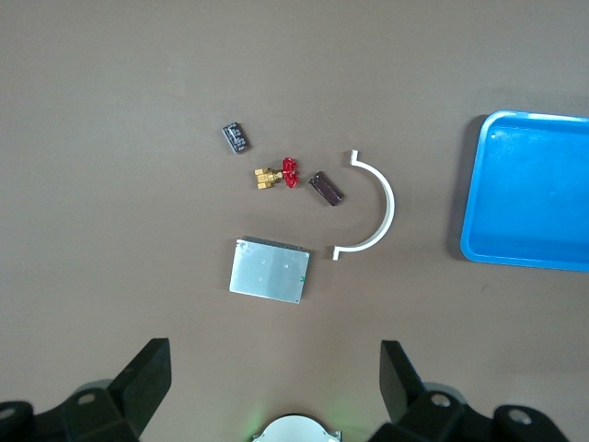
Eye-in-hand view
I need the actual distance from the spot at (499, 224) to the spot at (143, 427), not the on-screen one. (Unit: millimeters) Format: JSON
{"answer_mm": 684}

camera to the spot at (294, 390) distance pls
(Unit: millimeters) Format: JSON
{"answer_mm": 727}

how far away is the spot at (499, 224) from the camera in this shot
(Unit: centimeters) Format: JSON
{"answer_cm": 65.6}

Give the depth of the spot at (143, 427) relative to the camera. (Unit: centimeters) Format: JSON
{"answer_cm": 12.9}

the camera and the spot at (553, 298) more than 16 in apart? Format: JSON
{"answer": true}

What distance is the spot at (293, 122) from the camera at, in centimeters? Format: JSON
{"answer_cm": 62.5}

